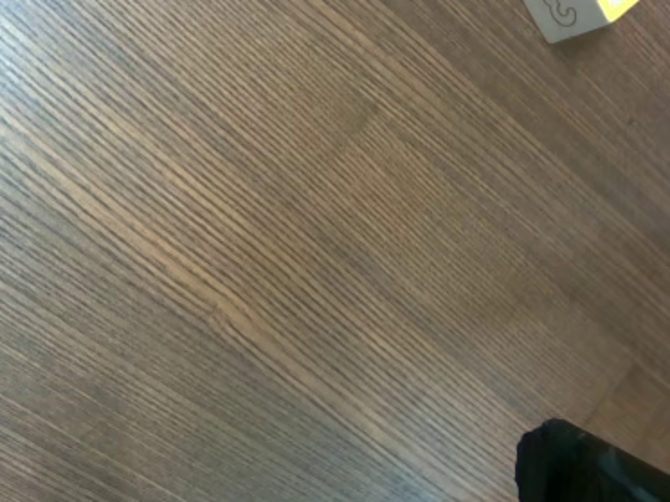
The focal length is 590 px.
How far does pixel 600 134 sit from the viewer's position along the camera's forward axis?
10.22 inches

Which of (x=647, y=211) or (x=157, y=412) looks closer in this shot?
(x=157, y=412)

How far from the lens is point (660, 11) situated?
0.871 ft

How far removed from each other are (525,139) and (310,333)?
117mm

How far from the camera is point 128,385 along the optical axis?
0.195 m

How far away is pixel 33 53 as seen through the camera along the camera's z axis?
175mm

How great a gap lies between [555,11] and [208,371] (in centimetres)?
18.8

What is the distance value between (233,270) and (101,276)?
0.045 m

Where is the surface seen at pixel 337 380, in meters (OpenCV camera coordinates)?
(0.000, 0.049, 0.225)

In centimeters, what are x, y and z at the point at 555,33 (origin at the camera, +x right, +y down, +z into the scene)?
(8.5, -8.5, 24.0)

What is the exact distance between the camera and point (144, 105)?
19.0 centimetres

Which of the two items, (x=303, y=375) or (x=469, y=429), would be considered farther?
(x=469, y=429)

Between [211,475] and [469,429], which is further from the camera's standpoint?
[469,429]

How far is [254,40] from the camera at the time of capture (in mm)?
202

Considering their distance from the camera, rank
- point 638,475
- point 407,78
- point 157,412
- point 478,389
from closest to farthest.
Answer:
1. point 638,475
2. point 157,412
3. point 407,78
4. point 478,389

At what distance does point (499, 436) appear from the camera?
0.254 meters

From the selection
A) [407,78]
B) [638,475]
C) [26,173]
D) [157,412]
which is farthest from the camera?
[407,78]

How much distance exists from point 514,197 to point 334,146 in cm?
8.0

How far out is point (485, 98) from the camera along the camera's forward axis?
0.238 meters

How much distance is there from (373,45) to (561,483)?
16.9cm

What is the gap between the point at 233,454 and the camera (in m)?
0.212

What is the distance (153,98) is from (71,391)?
0.340ft

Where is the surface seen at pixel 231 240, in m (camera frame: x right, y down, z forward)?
(-0.037, -0.004, 0.205)
